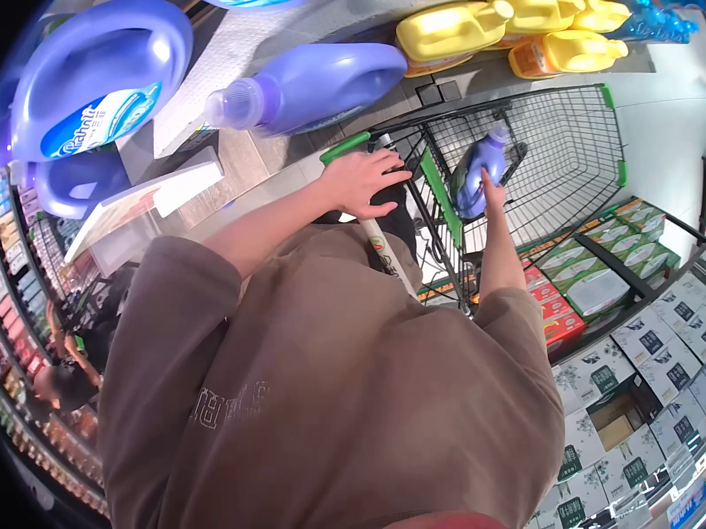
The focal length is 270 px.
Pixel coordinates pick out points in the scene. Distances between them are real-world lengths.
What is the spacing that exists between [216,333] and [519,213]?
92.2 cm

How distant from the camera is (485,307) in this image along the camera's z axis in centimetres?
35.2

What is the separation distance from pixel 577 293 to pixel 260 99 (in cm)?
130.8

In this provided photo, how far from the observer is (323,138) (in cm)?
47.5

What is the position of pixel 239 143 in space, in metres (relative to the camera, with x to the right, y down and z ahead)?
(-0.236, -0.244, 0.483)

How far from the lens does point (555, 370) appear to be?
71.4 centimetres

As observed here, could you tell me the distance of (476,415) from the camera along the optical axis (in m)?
0.187

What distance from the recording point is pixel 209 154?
481 millimetres

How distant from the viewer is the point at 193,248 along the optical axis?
23.0cm

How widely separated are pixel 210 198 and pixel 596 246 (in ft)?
5.564

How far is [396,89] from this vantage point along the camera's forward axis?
0.415 m

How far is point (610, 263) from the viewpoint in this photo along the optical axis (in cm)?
88.5

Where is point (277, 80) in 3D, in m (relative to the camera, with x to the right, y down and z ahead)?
(-0.082, -0.188, 0.225)

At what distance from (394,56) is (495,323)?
0.356m

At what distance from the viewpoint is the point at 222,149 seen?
1.602 ft

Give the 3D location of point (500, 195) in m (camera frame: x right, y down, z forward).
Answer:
(0.352, -0.168, 0.570)
